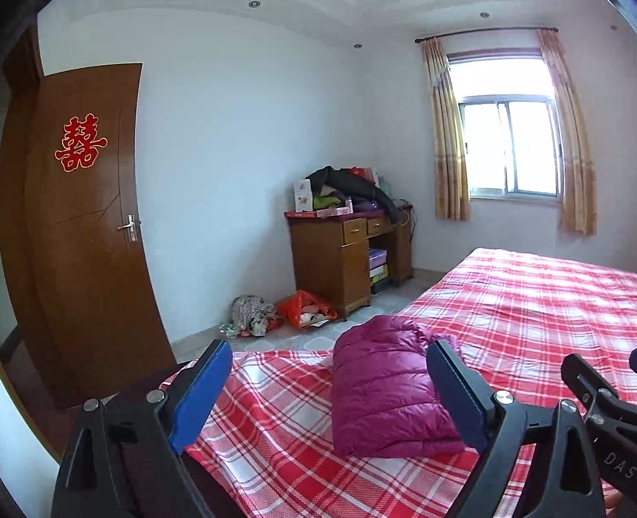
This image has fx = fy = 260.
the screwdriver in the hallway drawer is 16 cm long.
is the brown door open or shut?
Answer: open
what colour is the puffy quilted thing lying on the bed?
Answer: purple
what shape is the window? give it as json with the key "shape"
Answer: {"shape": "rectangle"}
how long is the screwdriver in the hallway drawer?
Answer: the screwdriver in the hallway drawer is 16 cm long.
I want to know how far the spot near (338,253) is from the camera.
Answer: 1.91 meters
